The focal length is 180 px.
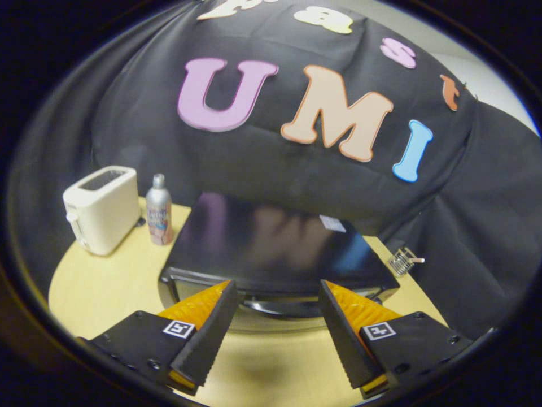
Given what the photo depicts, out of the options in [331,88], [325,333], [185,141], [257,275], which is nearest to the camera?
[257,275]

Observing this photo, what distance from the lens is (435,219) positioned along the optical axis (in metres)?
0.74

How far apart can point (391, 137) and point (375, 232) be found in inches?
20.23

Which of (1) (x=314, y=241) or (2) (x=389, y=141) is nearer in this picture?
(1) (x=314, y=241)

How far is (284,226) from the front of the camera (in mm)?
301

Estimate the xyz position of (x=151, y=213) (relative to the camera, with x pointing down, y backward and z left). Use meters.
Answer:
(0.022, -0.355, 0.272)

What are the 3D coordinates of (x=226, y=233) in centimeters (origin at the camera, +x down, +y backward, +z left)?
(4.6, -23.9, 6.0)

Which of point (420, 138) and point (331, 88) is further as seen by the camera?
point (420, 138)

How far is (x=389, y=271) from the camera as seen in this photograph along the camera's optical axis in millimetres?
246

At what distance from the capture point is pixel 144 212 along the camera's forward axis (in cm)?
49.2

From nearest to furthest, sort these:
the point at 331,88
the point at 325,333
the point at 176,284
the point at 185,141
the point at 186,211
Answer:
the point at 176,284, the point at 325,333, the point at 331,88, the point at 185,141, the point at 186,211

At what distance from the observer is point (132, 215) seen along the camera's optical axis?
40.4cm

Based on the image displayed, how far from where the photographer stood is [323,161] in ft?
1.94

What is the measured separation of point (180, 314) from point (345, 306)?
103 millimetres

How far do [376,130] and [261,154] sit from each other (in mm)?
423

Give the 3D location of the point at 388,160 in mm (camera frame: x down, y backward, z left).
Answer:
(-201, -602, -455)

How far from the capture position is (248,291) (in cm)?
15.8

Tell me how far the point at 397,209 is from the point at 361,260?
64.7 centimetres

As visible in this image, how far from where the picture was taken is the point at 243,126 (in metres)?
0.53

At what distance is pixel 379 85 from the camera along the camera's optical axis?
1.465 ft

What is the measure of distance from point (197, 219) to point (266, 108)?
44.2 centimetres

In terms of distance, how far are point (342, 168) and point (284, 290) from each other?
0.56m
